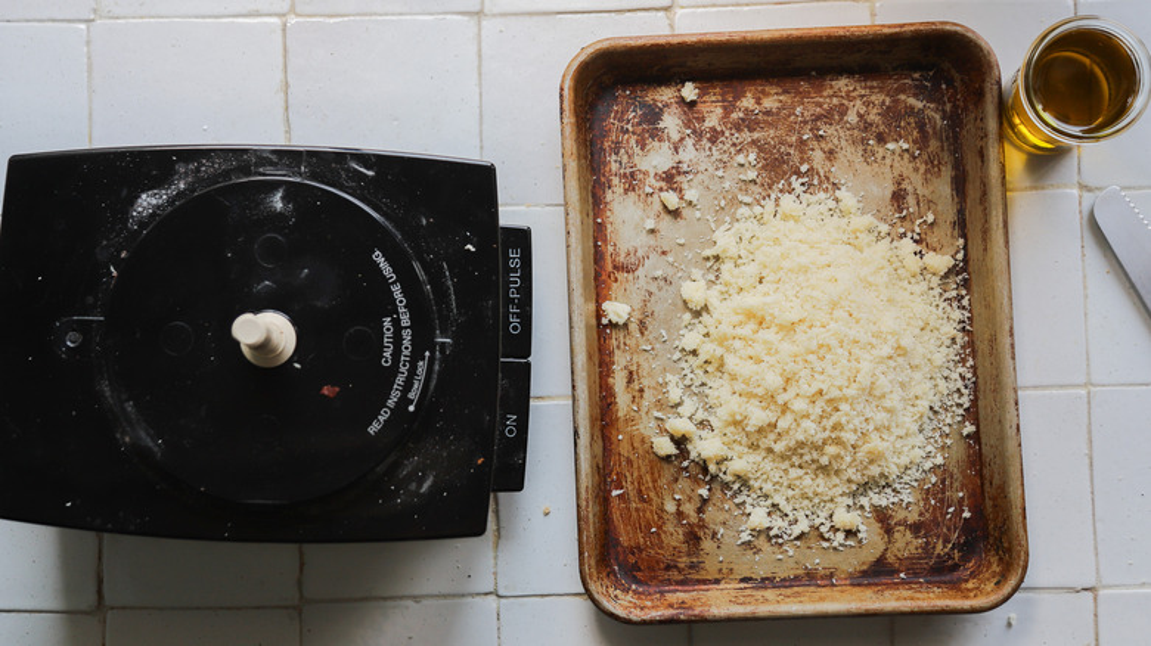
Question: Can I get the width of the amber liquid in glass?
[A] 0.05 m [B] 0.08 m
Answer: [B] 0.08 m

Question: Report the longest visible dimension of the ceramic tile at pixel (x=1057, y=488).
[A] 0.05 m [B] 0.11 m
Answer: [B] 0.11 m

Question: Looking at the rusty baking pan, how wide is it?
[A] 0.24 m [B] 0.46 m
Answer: [A] 0.24 m

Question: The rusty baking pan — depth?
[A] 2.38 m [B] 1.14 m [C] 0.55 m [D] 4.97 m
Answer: [C] 0.55 m

